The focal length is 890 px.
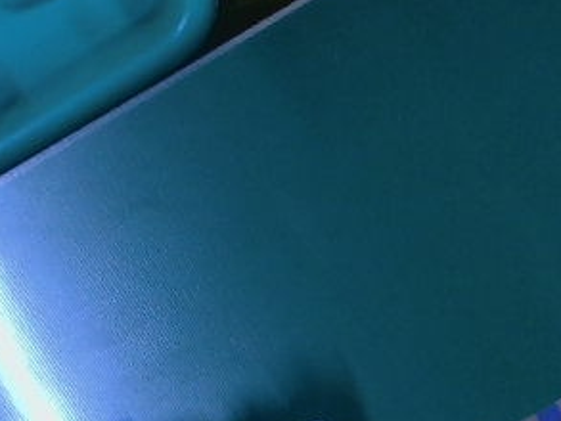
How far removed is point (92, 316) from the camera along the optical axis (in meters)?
0.273

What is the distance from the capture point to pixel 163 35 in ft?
0.996

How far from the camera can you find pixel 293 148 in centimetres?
26.4

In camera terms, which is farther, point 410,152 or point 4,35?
point 4,35

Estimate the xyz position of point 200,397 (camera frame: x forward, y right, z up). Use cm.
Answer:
(28.0, -2.5, -5.8)

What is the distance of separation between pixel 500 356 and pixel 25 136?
0.174 meters

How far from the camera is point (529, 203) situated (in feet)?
0.893

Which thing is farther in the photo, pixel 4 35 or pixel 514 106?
pixel 4 35

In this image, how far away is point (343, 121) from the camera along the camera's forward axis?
0.864ft

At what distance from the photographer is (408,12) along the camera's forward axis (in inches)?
10.12

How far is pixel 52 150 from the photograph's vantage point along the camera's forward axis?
26.2cm

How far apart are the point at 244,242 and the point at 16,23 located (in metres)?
0.125

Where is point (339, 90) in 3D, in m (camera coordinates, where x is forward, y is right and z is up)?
(0.261, 0.017, 0.035)

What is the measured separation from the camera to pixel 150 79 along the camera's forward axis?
304 mm

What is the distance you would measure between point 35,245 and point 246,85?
80mm

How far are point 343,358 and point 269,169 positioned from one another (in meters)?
0.064

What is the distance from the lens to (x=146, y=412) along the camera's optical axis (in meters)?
0.281

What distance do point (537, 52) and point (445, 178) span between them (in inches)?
1.80

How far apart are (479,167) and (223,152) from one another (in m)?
0.077

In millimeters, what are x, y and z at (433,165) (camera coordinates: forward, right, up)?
(268, 46, 14)
